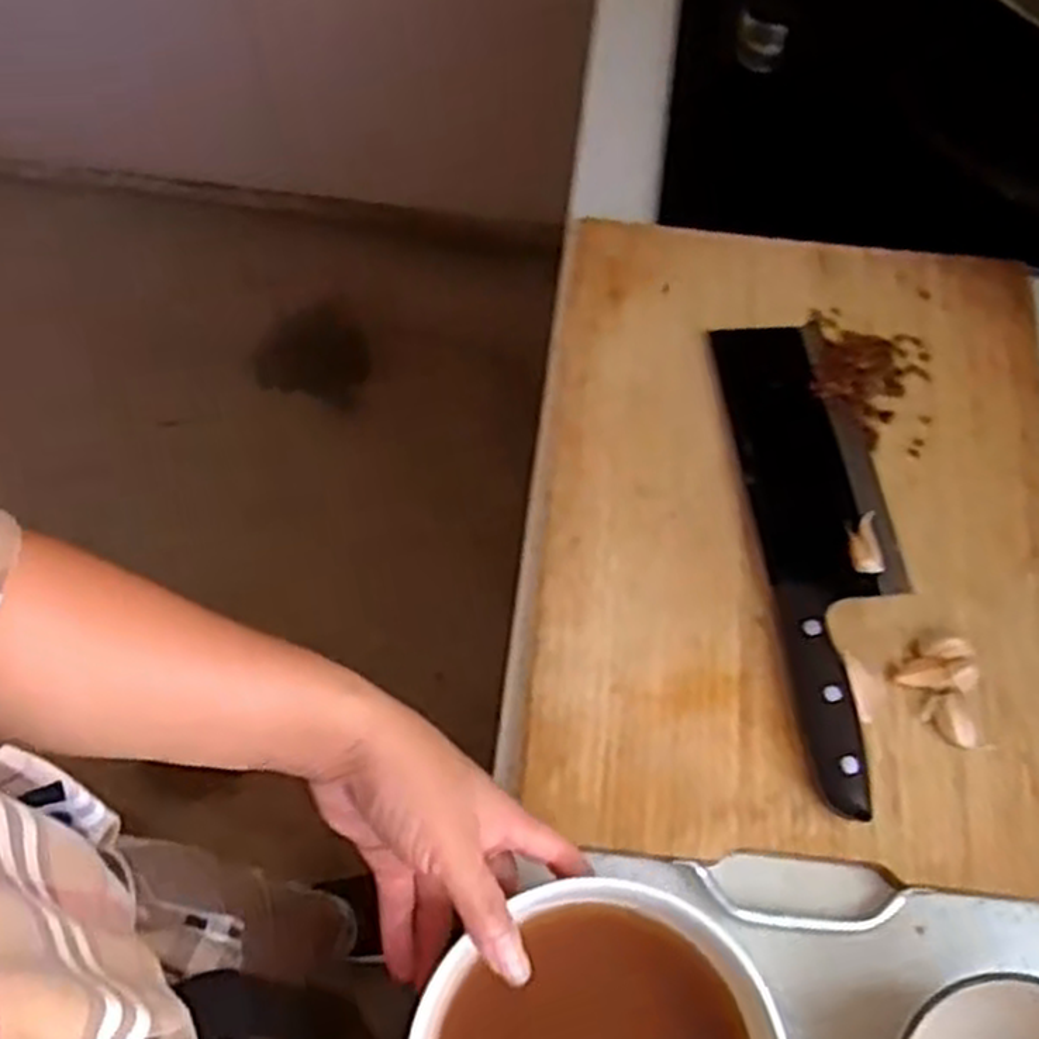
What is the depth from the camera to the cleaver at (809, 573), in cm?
58.4
